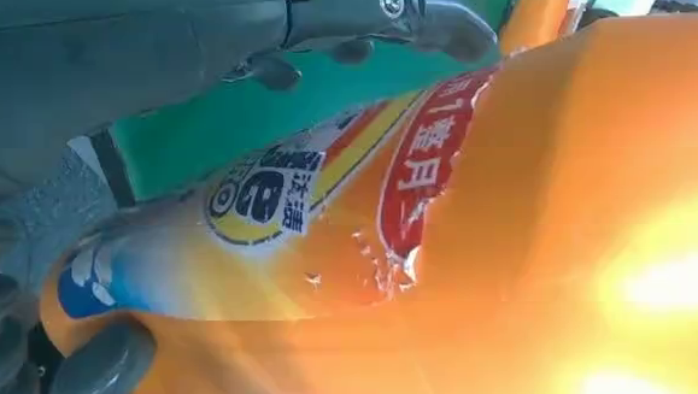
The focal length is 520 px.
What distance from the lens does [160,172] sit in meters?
0.313

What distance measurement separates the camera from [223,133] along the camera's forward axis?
1.080ft

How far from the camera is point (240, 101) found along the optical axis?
1.062 feet

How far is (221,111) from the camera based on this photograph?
0.318m
